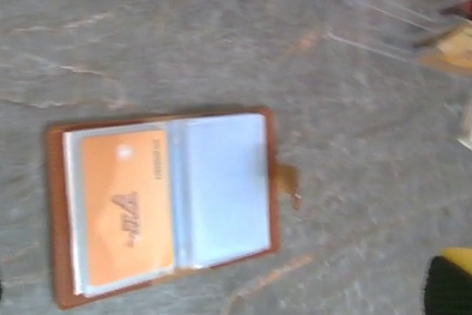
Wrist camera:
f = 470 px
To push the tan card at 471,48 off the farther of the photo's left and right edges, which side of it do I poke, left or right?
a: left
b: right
b
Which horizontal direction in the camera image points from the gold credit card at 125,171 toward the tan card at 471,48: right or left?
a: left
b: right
b
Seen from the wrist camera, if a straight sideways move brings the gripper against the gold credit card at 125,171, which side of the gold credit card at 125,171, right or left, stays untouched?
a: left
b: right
a
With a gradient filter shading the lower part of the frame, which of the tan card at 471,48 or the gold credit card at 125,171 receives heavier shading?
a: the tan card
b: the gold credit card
b
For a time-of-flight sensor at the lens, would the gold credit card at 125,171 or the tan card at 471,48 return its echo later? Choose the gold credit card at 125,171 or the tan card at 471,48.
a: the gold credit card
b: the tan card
b
